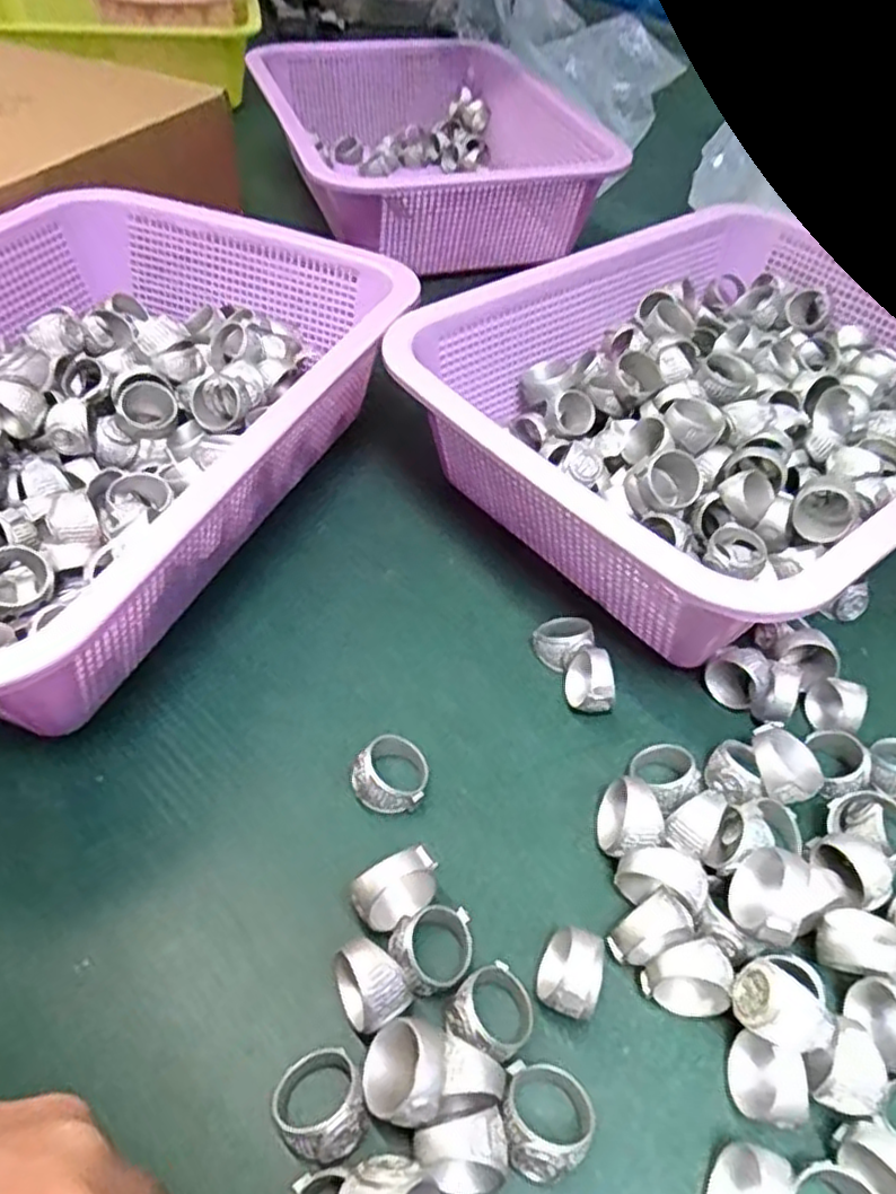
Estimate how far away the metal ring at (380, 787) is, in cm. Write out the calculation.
Edges: (389, 734), (389, 815)
Physical size ≈ 3.0 cm
Size in pixels = 815 - 734 = 81 px
Focal length ≈ 770 px
Distance = focal length × physical size / size in pixels = 770 × 3.0 / 81 = 28.5 cm
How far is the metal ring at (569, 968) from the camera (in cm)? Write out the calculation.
Edges: (571, 926), (571, 1019)
Physical size ≈ 2.8 cm
Size in pixels = 1019 - 926 = 93 px
Distance = focal length × physical size / size in pixels = 770 × 2.8 / 93 = 23.2 cm
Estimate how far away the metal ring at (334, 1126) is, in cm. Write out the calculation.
Edges: (319, 1048), (319, 1166)
Physical size ≈ 3.2 cm
Size in pixels = 1166 - 1048 = 118 px
Distance = focal length × physical size / size in pixels = 770 × 3.2 / 118 = 20.9 cm
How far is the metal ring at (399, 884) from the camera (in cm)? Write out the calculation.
Edges: (358, 917), (435, 861)
Physical size ≈ 3.0 cm
Size in pixels = √((435 - 358)² + (917 - 861)²) = 95 px
Distance = focal length × physical size / size in pixels = 770 × 3.0 / 95 = 24.3 cm
